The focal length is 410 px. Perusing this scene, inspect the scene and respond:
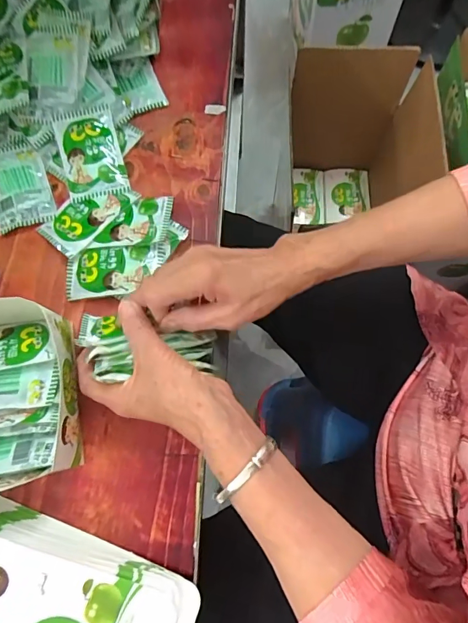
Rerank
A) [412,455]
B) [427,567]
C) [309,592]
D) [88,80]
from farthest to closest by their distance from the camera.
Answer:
1. [88,80]
2. [412,455]
3. [427,567]
4. [309,592]

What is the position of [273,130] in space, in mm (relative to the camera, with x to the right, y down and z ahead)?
(122, -560, 1279)

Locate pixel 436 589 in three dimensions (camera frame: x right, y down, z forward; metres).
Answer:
(0.143, 0.196, 0.293)

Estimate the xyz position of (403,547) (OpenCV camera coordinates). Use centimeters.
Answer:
(13.2, 18.4, 32.2)

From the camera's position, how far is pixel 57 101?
47.0cm

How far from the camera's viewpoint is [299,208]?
95.7 cm

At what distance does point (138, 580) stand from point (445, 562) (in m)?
0.24

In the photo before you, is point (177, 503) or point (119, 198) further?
point (119, 198)

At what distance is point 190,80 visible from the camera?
51.8 cm

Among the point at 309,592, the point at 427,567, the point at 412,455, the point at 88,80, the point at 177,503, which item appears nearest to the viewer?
the point at 309,592

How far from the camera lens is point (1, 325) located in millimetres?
398

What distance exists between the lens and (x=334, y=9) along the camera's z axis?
1027 mm

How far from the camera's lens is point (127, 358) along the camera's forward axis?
1.138 feet

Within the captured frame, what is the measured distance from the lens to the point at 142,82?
1.675ft

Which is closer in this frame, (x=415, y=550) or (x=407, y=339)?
(x=415, y=550)

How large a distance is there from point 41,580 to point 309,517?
0.23 meters

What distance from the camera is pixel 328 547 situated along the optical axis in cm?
27.2

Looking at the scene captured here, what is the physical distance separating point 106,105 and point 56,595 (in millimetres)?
490

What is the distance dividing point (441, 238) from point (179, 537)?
13.58 inches

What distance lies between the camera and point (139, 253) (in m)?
0.43

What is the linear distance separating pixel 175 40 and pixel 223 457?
0.54 meters

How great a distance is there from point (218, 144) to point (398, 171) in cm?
61.6

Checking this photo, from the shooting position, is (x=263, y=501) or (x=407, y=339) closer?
(x=263, y=501)
